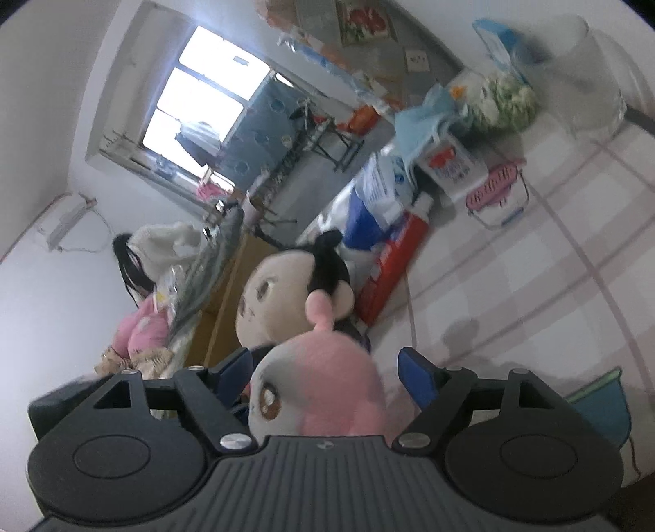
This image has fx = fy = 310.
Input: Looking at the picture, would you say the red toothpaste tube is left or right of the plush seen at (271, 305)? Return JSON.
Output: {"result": "right"}
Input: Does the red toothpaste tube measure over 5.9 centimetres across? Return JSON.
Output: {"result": false}
